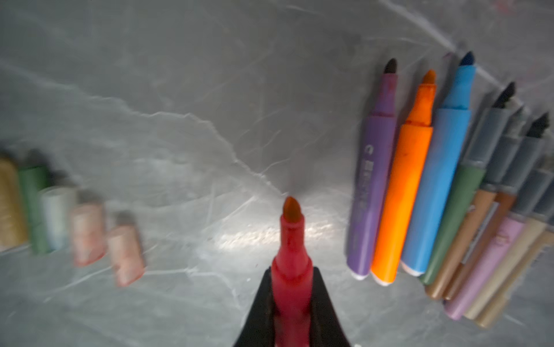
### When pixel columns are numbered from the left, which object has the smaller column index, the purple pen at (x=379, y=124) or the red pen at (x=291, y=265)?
the red pen

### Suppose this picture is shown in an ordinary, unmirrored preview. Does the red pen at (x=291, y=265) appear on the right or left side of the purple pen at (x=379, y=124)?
left

